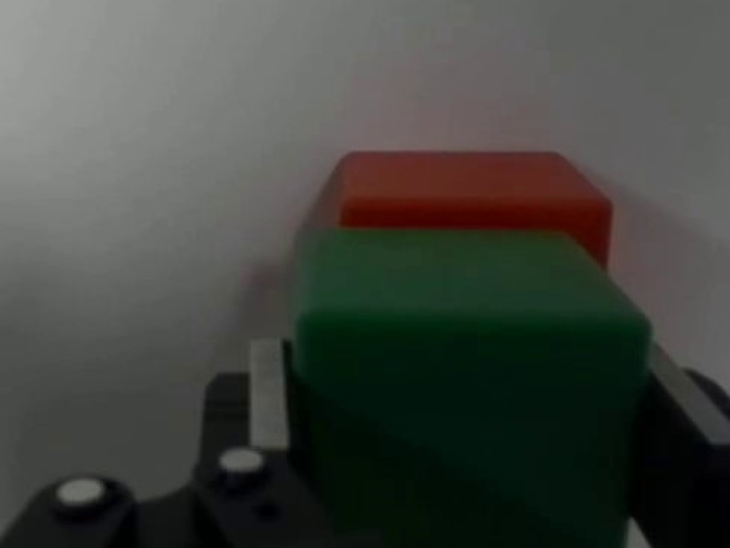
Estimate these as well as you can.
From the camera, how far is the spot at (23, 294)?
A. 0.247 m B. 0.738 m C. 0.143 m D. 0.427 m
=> A.
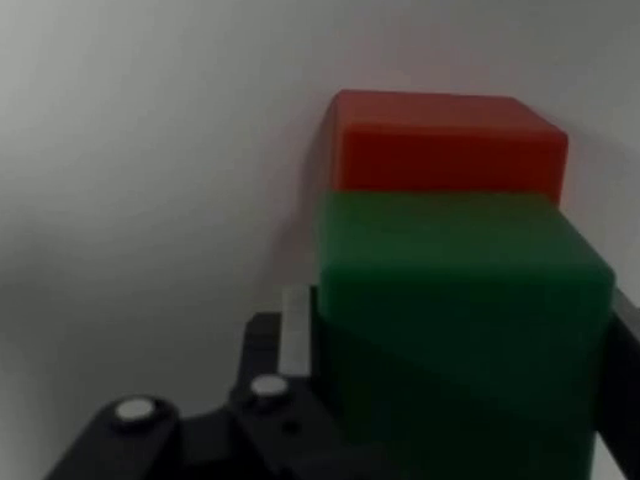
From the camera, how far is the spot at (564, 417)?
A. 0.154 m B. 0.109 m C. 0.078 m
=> A.
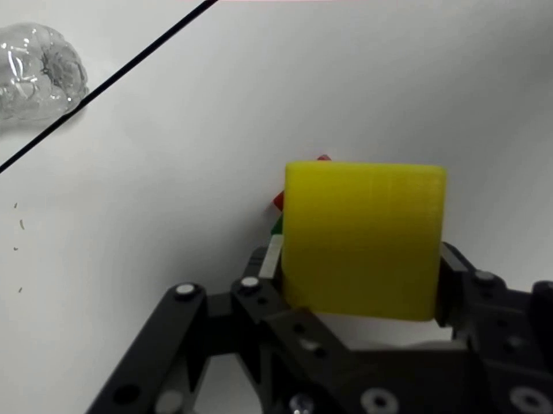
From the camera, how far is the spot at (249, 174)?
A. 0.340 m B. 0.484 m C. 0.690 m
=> A.
